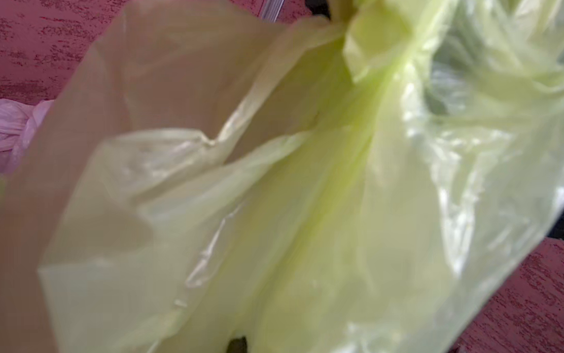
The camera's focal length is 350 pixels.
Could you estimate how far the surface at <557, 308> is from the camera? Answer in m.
Close to 0.659 m.

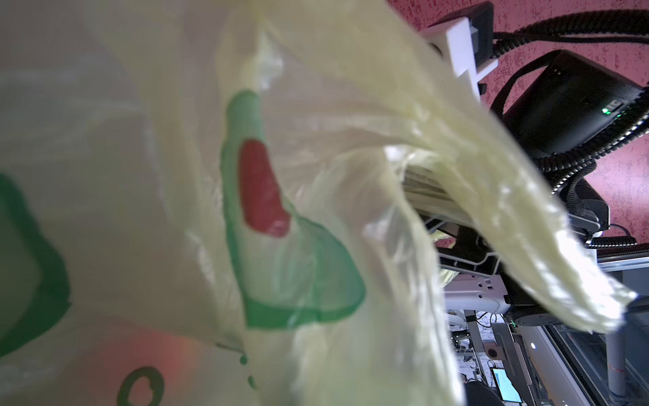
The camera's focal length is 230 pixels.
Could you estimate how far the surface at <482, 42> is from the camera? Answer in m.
Close to 0.130 m.

